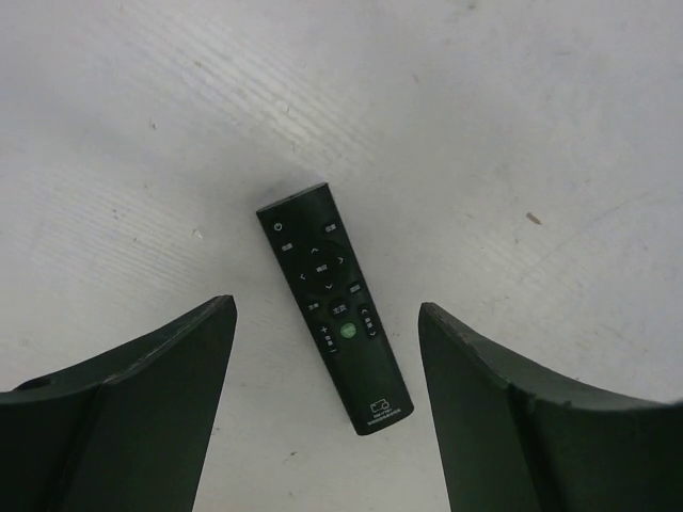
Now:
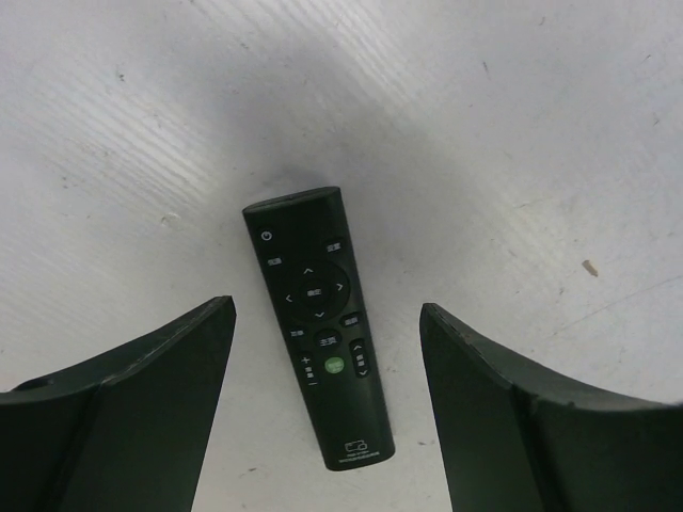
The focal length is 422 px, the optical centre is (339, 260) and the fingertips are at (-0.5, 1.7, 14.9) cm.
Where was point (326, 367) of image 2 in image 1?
[341, 333]
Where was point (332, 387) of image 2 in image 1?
[349, 352]
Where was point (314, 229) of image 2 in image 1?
[313, 216]
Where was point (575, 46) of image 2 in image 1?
[476, 54]
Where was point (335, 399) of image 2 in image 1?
[354, 363]
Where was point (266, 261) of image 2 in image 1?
[280, 248]
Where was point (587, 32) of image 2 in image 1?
[482, 44]
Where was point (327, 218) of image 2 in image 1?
[322, 206]
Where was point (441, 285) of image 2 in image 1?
[420, 251]
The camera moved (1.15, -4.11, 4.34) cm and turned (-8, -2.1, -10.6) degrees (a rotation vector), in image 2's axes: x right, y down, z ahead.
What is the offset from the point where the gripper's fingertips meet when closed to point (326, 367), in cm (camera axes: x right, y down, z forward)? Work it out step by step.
In image 1: (341, 333)
Lens distortion: small
Without the rotation = (341, 333) rotated by (8, 2.1, 10.6) degrees = (348, 274)
Parallax in y = 274 − 367 = -93 px
Pixels from centre = 274 − 260 = 14 px
Depth = (focal length × move down − pixels from centre × move ahead) / parallax = (422 × (-4.11) − 14 × 4.34) / (-93) = (-1734.42 − 60.76) / (-93) = -1795.18 / (-93) = 19.3 cm
Right of the camera = (x − centre x) × depth / focal length = (326 − 339) × 19.3 / 422 = -0.6 cm
Down from the camera = (y − centre y) × depth / focal length = (367 − 260) × 19.3 / 422 = 4.9 cm
From the fingertips = (right, down, depth) − fingertips = (-0.6, 4.9, 19.3) − (-0.5, 1.7, 14.9) = (-0.1, 3.2, 4.4) cm
Between the fingers? no
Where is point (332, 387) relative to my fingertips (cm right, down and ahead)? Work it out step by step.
In image 1: (349, 352)
Lens distortion: small
Without the rotation = (349, 352) rotated by (8, 2.1, 10.6) degrees = (353, 294)
Parallax in y = 294 − 387 = -93 px
Pixels from centre = 294 − 260 = 34 px
Depth = (focal length × move down − pixels from centre × move ahead) / parallax = (422 × (-4.11) − 34 × 4.34) / (-93) = (-1734.42 − 147.56) / (-93) = -1881.98 / (-93) = 20.2 cm
Right of the camera = (x − centre x) × depth / focal length = (332 − 339) × 20.2 / 422 = -0.3 cm
Down from the camera = (y − centre y) × depth / focal length = (387 − 260) × 20.2 / 422 = 6.1 cm
From the fingertips = (right, down, depth) − fingertips = (-0.3, 6.1, 20.2) − (-0.5, 1.7, 14.9) = (0.2, 4.4, 5.3) cm
Between the fingers? no
